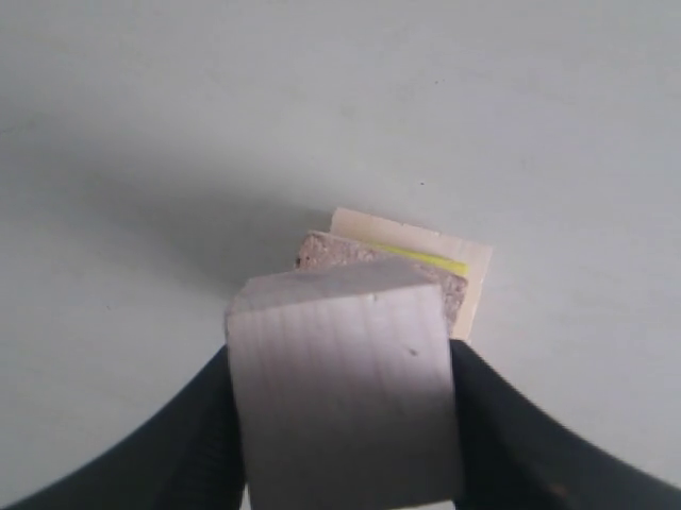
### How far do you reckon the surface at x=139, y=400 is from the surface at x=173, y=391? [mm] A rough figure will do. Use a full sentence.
The actual distance between the surface at x=139, y=400 and the surface at x=173, y=391 is close to 26 mm.

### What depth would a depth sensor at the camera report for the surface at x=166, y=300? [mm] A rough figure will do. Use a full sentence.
The surface at x=166, y=300 lies at roughly 369 mm from the camera.

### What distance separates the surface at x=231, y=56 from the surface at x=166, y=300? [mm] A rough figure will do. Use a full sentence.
The Euclidean distance from the surface at x=231, y=56 to the surface at x=166, y=300 measures 177 mm.

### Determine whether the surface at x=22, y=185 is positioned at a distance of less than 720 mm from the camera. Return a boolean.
True

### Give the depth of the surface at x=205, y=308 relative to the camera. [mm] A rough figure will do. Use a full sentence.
From the viewpoint of this photo, the surface at x=205, y=308 is 364 mm away.

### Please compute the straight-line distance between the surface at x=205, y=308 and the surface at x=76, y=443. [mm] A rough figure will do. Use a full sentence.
As the crow flies, the surface at x=205, y=308 to the surface at x=76, y=443 is 136 mm.

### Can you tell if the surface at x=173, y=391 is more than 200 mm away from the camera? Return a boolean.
True

